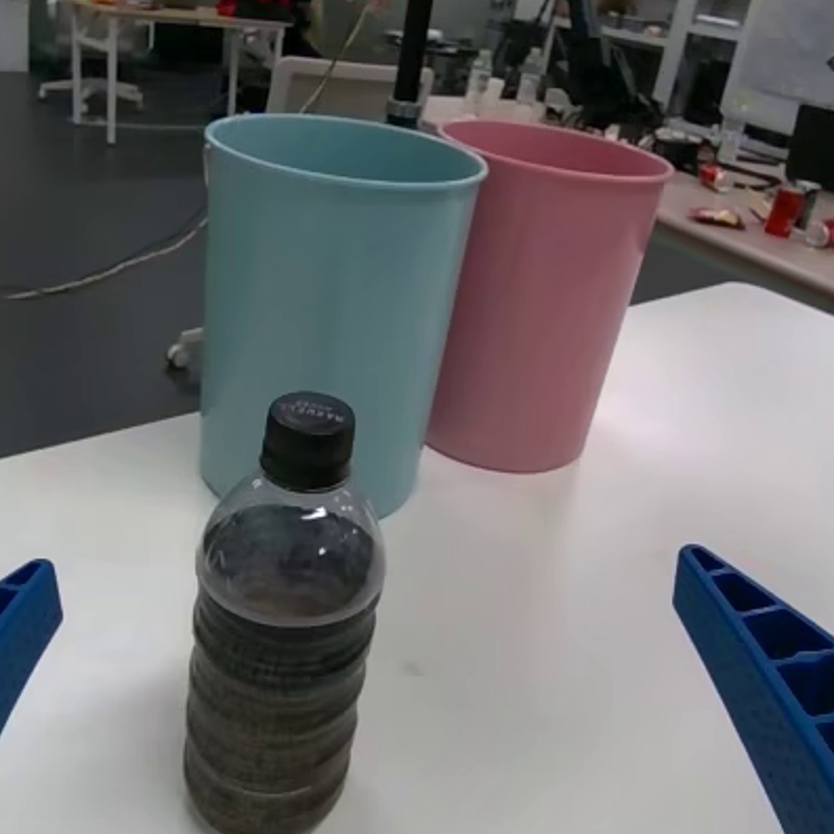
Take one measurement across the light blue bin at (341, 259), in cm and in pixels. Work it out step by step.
True size ≈ 14.2 cm
Edge pixels: (206, 295), (446, 327)
Apparent size = √((446 − 206)² + (327 − 295)²) = 242 px
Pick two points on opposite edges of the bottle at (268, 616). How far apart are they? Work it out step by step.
True size ≈ 6.4 cm
Edge pixels: (196, 612), (372, 624)
Apparent size = √((372 − 196)² + (624 − 612)²) = 176 px
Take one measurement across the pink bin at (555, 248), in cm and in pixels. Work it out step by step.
True size ≈ 26.4 cm
Edge pixels: (528, 471), (559, 130)
Apparent size = √((559 − 528)² + (471 − 130)²) = 342 px
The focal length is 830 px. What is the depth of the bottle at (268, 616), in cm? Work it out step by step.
Distance = focal length × true size ÷ apparent size = 830 × 6.4 ÷ 176 = 30.2 cm
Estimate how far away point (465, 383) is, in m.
0.577
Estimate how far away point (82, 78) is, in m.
5.122
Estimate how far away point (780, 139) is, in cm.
631.3
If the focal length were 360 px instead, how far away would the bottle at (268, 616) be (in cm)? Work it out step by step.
Distance = focal length × true size ÷ apparent size = 360 × 6.4 ÷ 176 = 13.1 cm
